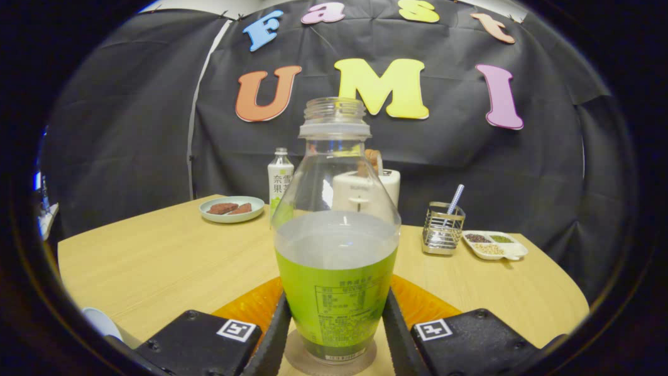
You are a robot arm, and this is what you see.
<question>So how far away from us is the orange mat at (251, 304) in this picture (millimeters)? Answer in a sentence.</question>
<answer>The orange mat at (251, 304) sits 92 mm from the camera.</answer>
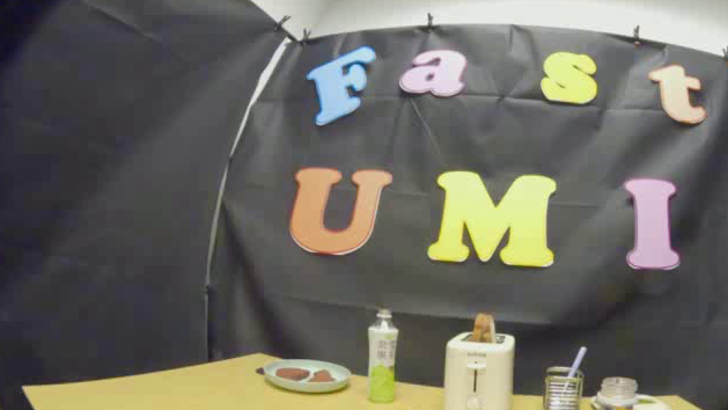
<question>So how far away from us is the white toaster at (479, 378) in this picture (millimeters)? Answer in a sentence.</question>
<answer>The white toaster at (479, 378) sits 536 mm from the camera.</answer>
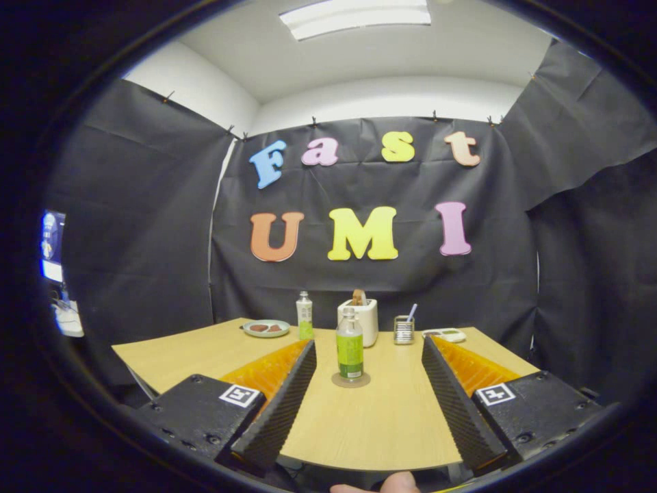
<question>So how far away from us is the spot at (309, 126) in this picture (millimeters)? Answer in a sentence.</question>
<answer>The spot at (309, 126) sits 1312 mm from the camera.</answer>
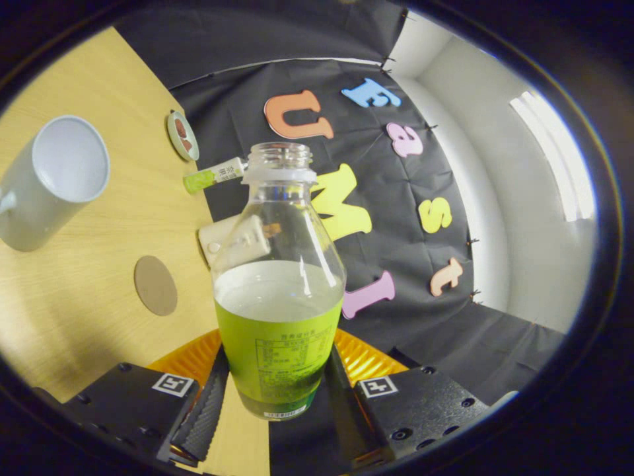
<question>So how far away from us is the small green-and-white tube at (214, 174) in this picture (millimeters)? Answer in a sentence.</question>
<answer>The small green-and-white tube at (214, 174) sits 495 mm from the camera.</answer>
